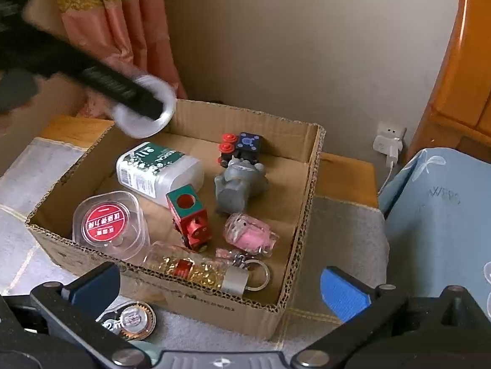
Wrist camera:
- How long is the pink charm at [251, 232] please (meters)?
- It measures roughly 0.052 meters.
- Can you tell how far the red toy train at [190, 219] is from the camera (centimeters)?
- It's roughly 28.8 centimeters from the lens.
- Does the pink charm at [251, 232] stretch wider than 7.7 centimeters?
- no
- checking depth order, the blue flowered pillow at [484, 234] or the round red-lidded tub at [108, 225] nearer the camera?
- Should be the round red-lidded tub.
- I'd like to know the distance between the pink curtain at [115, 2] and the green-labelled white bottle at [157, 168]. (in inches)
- About 17.8 inches, straight-line.
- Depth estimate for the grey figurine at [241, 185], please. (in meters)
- 0.314 meters.
